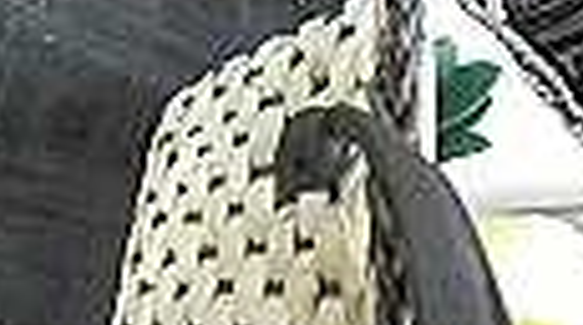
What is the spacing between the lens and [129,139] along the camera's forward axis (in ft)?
2.030

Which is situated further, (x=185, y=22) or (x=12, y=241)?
(x=185, y=22)

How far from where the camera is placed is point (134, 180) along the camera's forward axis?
24.07 inches

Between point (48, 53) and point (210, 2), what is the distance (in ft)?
0.920

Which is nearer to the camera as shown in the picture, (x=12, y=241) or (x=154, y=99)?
(x=12, y=241)

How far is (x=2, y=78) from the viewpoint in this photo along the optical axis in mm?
536

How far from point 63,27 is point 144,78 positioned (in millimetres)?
117

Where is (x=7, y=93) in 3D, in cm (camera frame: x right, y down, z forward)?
(-33.0, -8.0, 53.6)

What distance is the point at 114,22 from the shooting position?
641 mm

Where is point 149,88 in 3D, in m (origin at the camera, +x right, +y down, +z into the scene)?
(-0.202, -0.105, 0.654)

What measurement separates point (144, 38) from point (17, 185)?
0.271 metres

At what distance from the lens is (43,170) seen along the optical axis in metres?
0.541

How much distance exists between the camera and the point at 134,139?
62.3 centimetres

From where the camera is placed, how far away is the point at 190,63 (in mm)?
706

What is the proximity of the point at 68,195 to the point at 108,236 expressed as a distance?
0.227 ft

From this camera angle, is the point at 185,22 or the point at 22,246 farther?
the point at 185,22

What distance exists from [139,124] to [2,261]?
0.234 meters

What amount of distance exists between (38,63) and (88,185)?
6.36 inches

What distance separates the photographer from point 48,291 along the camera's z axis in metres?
0.517

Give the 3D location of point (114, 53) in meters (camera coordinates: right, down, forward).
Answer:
(-0.244, -0.150, 0.631)

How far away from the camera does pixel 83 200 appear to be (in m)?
0.563
